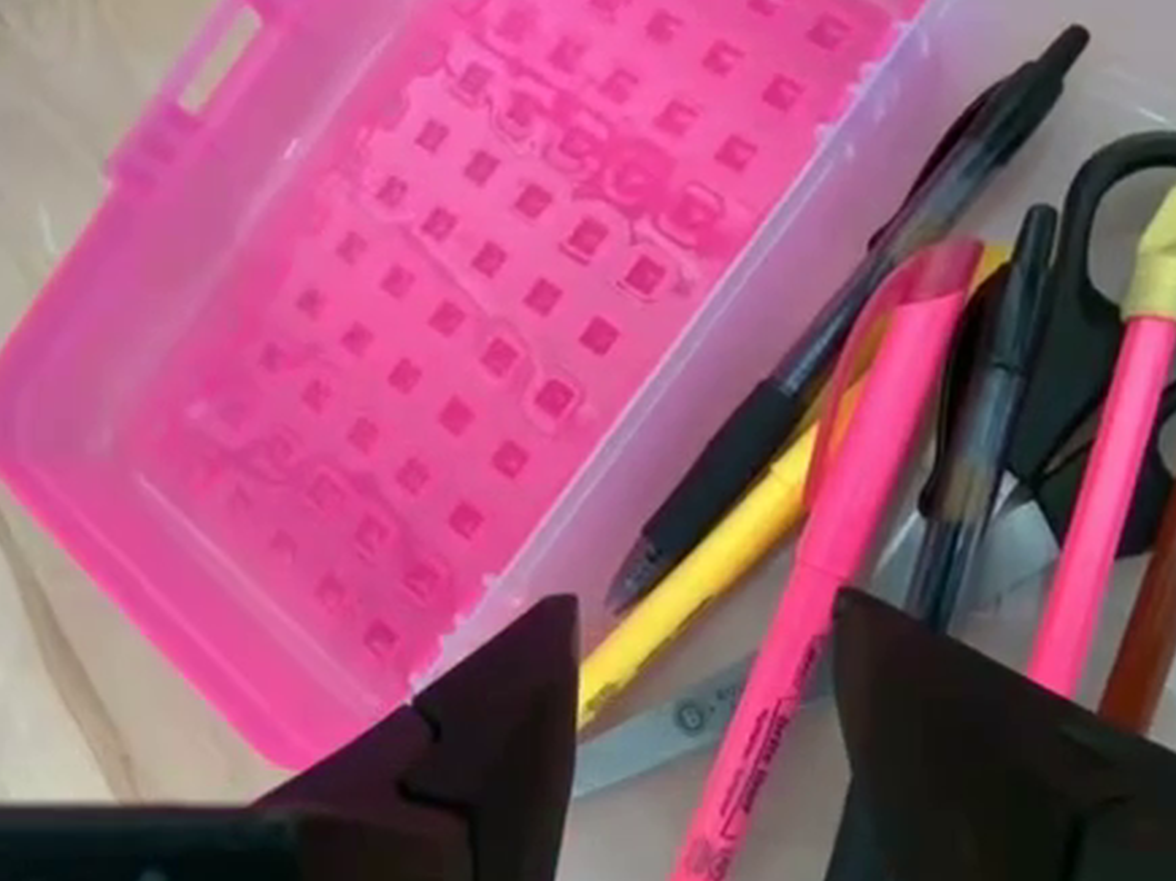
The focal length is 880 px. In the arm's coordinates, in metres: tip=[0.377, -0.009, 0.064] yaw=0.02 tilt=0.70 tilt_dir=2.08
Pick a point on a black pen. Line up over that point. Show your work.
Black pen: pixel (998, 122)
Where the gripper would land: (776, 643)
Gap right in the image ≈ 0.043 m
Gap up in the image ≈ 0.094 m
Image right, in the arm's axes = (cos(yaw), sin(yaw)) = (cos(0.02), sin(0.02)) = (1.000, 0.020)
Image up, in the arm's axes = (-sin(yaw), cos(yaw)) = (-0.020, 1.000)
Move = gap right × image right + gap up × image up = 0.043 × (1.000, 0.020) + 0.094 × (-0.020, 1.000) = (0.041, 0.095) m
Target = tip + move = (0.377, -0.009) + (0.041, 0.095) = (0.418, 0.086) m
Length of the move = √(0.041² + 0.095²) = 0.103 m
Lined up to begin with (within 0.02 m)? 0.103 ≥ 0.02, so no
